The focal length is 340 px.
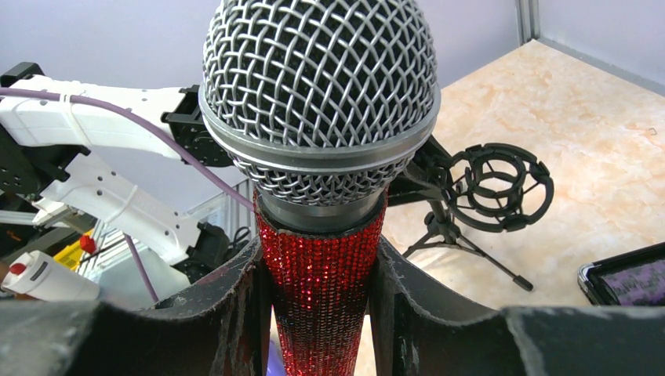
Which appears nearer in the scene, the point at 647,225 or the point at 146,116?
the point at 146,116

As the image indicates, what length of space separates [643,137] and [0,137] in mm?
787

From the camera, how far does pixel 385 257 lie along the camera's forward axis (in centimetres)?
10.9

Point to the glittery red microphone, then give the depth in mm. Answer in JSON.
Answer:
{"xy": [321, 291], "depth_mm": 104}

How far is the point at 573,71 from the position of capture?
2.002 ft

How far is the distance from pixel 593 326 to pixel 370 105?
1.84 inches

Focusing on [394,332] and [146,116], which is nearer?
[394,332]

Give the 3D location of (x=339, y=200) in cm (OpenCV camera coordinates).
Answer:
(0.2, 0.2, 7.8)

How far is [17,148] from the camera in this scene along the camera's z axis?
0.357 m

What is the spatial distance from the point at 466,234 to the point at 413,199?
173mm

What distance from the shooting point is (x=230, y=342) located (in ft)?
0.225

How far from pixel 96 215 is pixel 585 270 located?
60.2 cm

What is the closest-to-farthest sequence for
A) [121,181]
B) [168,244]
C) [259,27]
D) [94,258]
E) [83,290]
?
[259,27] < [121,181] < [168,244] < [83,290] < [94,258]

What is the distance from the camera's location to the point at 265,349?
0.354 feet

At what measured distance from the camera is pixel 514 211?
34.1 centimetres

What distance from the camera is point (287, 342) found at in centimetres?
13.2

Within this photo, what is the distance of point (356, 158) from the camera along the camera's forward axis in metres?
0.067

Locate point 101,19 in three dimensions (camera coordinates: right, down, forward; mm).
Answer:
(-403, -297, 583)
